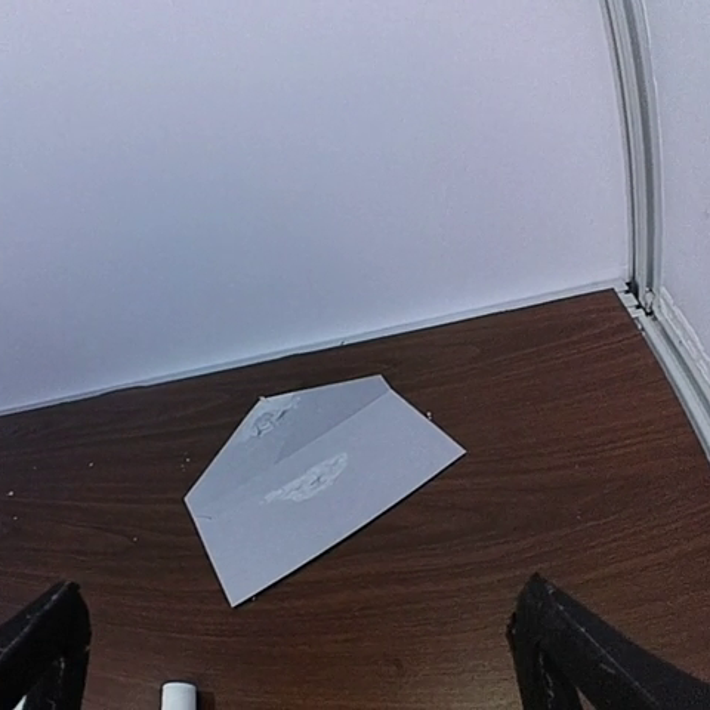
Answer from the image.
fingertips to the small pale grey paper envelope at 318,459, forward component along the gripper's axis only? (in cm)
Approximately 29.8 cm.

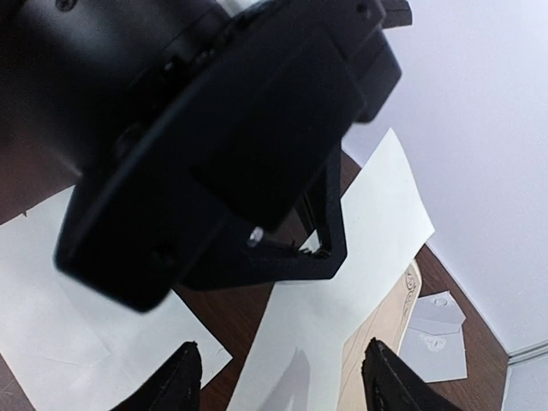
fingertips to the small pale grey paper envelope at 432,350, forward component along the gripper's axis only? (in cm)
Approximately 20.2 cm.

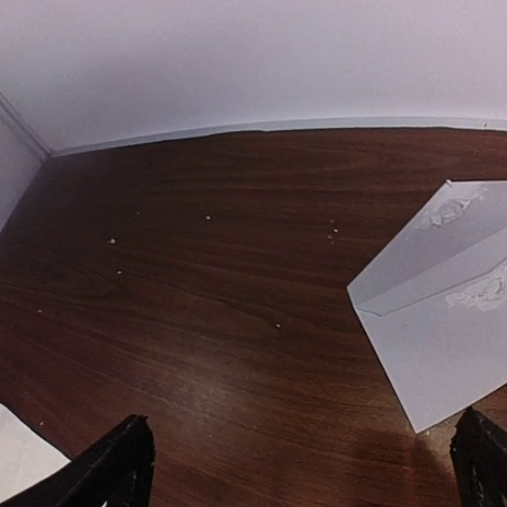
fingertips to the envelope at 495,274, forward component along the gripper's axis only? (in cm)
Approximately 17.4 cm.

